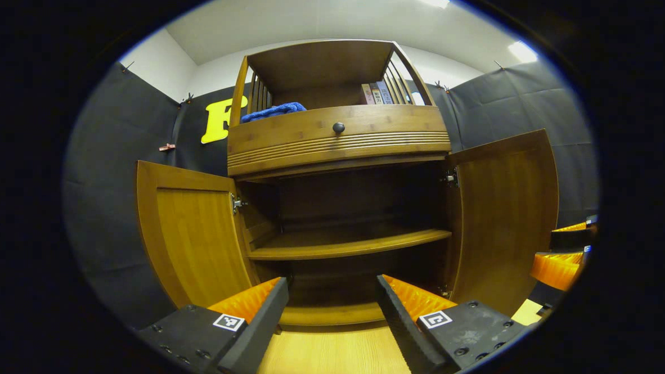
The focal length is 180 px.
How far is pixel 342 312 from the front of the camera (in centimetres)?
44.4

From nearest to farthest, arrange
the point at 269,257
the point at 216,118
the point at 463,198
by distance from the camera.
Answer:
1. the point at 463,198
2. the point at 269,257
3. the point at 216,118

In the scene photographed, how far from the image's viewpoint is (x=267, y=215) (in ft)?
1.990

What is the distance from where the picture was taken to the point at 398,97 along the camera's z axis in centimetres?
60.5

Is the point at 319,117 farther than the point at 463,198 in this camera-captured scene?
Yes

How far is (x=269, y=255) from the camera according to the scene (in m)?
0.396

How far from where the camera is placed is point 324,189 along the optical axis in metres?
0.732

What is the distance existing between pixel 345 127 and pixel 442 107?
1.062 metres

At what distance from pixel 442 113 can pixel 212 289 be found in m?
1.446

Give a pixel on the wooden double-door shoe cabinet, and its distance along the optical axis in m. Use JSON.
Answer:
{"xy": [337, 142], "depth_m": 0.390}

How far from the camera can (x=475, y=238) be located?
272 millimetres

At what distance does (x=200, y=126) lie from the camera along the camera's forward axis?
79.9 cm

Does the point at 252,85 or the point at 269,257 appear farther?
the point at 252,85

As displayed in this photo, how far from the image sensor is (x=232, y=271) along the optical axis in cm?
29.4

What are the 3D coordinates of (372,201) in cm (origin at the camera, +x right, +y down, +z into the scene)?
(16.5, 6.4, 72.0)

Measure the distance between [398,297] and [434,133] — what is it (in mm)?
423

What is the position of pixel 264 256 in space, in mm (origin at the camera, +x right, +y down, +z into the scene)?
(-169, 195, 392)

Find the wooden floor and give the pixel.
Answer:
(330, 358)

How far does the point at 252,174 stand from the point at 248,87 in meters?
0.894
